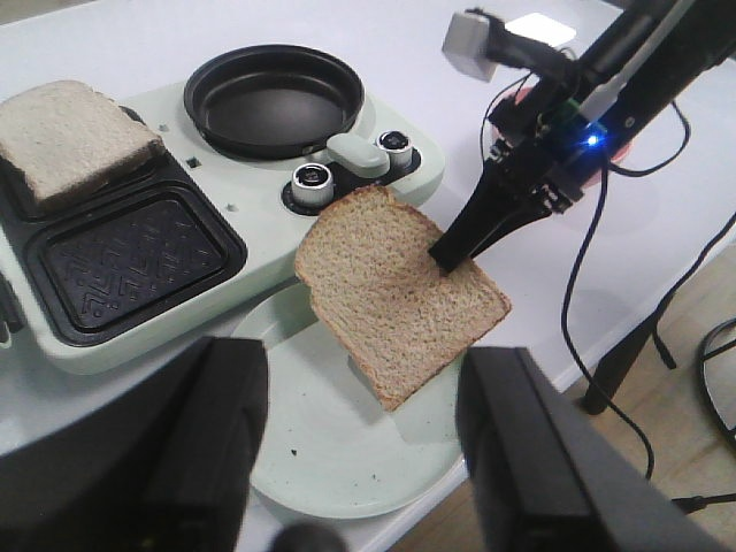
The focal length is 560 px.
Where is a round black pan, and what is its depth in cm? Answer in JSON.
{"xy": [261, 102], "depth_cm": 55.7}
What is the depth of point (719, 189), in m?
0.58
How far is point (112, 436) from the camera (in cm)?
7.7
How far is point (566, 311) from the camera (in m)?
0.45
